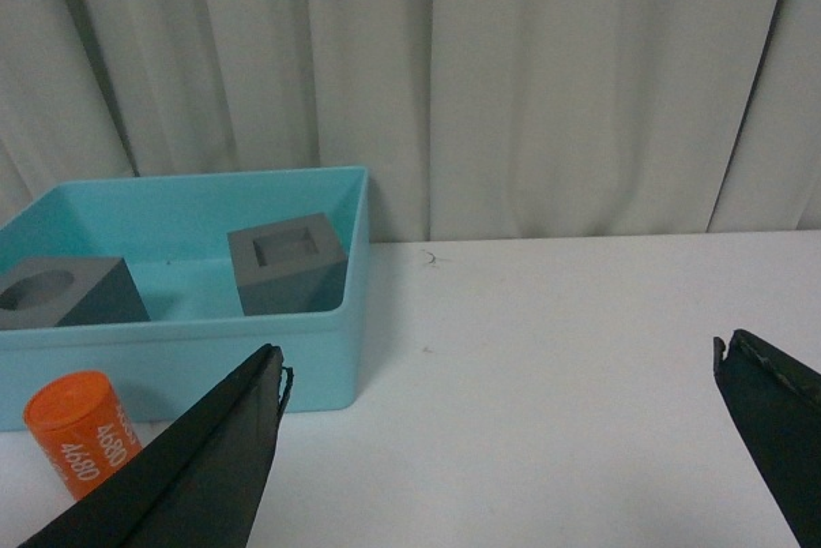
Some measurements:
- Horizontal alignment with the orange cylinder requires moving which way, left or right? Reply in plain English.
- left
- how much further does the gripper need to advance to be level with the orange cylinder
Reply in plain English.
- Approx. 13.9 cm.
